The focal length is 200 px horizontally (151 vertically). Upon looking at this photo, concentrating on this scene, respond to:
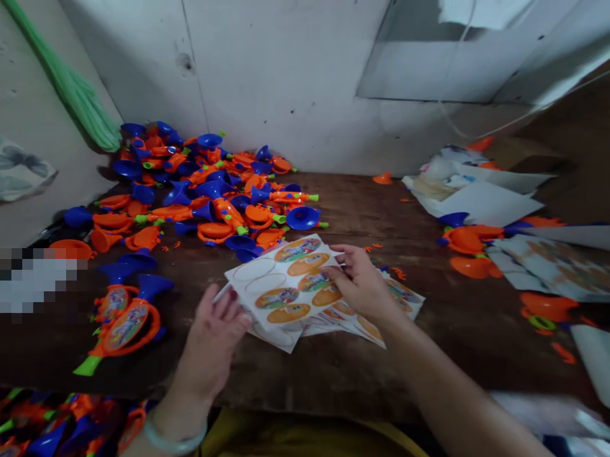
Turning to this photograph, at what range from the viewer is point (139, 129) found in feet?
1.76

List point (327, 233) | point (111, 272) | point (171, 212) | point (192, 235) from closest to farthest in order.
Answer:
point (111, 272)
point (171, 212)
point (192, 235)
point (327, 233)

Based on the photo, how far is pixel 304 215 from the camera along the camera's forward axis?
1.495ft

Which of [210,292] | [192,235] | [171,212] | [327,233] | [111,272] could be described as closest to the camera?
[210,292]

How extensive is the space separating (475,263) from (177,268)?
639mm

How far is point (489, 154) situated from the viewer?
67.1 centimetres

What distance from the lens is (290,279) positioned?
0.29 meters

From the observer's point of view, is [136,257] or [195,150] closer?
[136,257]

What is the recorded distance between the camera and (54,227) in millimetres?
374

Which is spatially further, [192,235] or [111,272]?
[192,235]

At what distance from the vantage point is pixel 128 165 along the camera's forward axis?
50.9 centimetres

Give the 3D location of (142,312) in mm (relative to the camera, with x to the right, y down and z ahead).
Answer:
(-250, 174, 268)

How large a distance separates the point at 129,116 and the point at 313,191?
684mm

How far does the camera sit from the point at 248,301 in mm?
299

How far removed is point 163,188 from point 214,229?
32.9 centimetres

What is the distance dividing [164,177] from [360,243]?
666mm

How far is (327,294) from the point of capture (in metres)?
0.31

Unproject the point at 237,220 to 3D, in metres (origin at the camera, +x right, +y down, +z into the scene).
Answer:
(-0.148, -0.025, 0.419)

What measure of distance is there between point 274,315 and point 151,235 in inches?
13.75

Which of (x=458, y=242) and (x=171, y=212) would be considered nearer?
(x=171, y=212)

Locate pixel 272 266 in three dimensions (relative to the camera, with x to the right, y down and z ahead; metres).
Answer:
(-0.047, 0.073, 0.290)

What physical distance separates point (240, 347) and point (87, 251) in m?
0.42

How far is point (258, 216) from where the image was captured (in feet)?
1.43
